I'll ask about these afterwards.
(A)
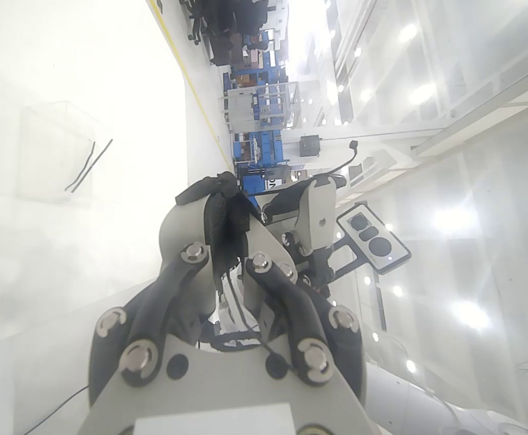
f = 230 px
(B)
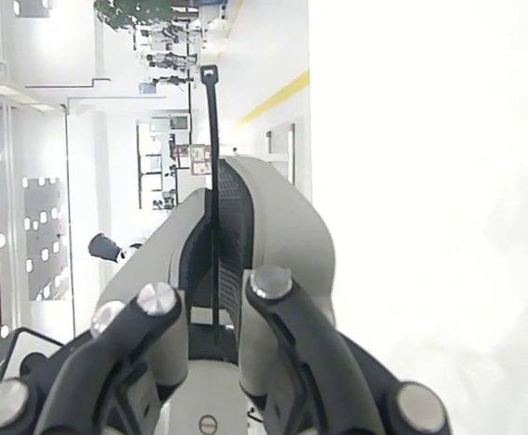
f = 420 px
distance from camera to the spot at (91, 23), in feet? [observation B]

19.8 ft

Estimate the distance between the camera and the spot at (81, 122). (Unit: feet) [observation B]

20.9 ft

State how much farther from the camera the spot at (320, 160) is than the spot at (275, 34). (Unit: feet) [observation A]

5.7 ft

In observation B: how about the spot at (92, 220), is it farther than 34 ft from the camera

No

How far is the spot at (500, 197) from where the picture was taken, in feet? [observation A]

13.4 ft

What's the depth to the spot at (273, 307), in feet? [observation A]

0.3 ft

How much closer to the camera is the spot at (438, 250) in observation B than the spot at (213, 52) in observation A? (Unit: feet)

10.8 ft

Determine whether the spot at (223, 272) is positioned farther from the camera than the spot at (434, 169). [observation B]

No

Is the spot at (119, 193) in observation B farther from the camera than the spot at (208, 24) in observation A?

Yes

